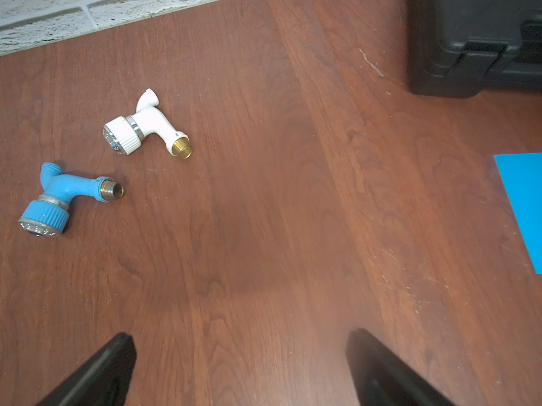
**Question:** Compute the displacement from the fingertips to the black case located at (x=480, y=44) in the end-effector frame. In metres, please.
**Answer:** 0.236 meters right, 0.123 meters up and 0.211 meters forward

